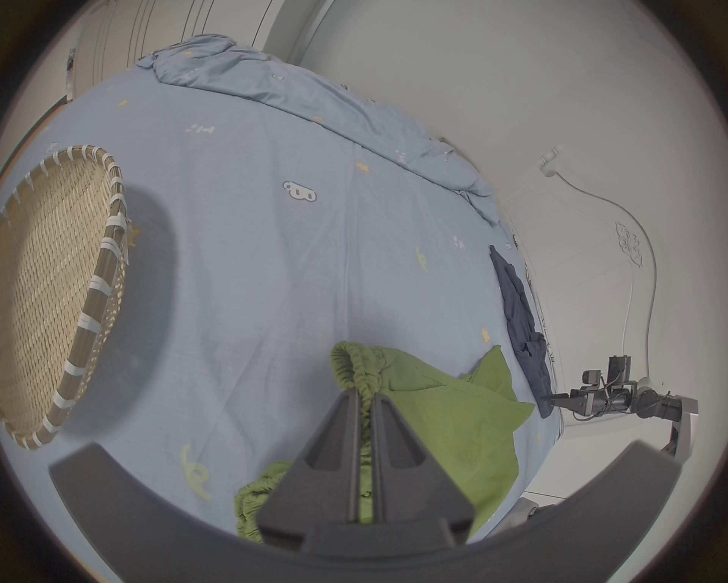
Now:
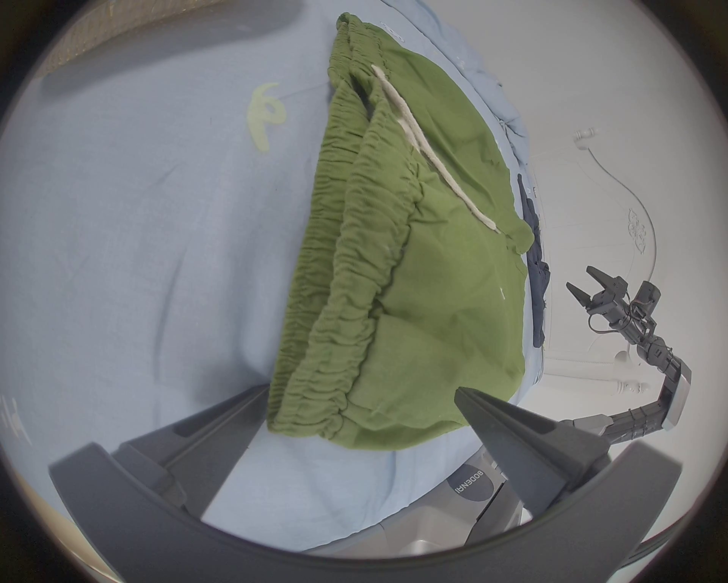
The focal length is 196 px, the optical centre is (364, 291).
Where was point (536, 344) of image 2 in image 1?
[545, 414]
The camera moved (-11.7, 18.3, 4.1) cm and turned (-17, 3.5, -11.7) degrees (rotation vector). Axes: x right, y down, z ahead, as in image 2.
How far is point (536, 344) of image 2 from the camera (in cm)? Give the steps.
Match in image 1: (545, 414)
Lens distortion: too large to triangulate
Depth ≈ 54.3 cm
